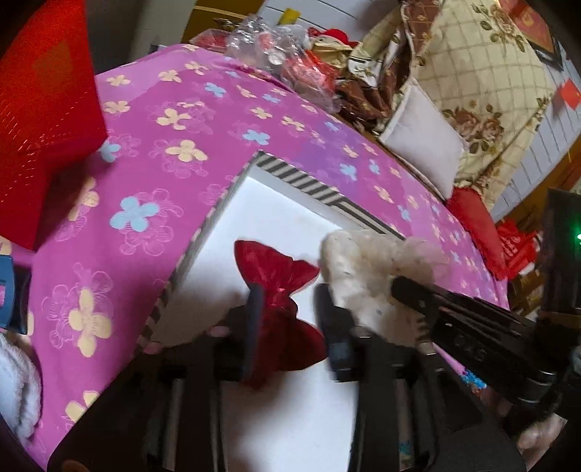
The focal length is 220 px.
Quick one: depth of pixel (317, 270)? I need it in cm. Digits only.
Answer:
17.4
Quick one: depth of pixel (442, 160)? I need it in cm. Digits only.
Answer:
69.1
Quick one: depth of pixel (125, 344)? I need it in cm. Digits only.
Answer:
10.0
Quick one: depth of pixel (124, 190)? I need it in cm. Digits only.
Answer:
15.3
